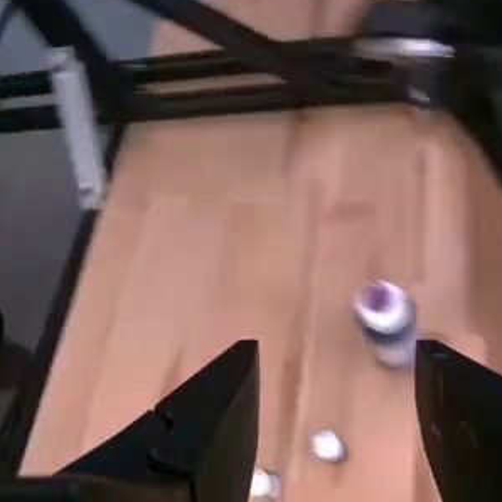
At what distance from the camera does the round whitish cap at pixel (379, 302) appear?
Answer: Around 12.5 inches
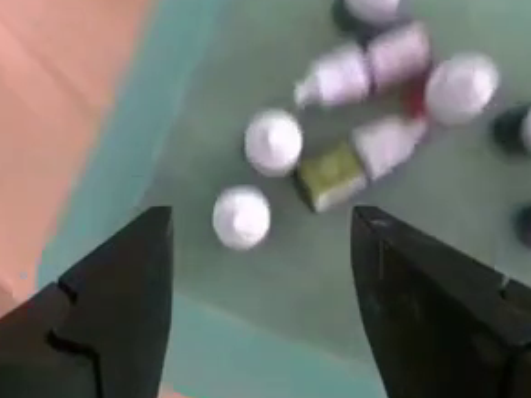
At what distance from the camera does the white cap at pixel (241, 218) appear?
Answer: Around 7.8 inches
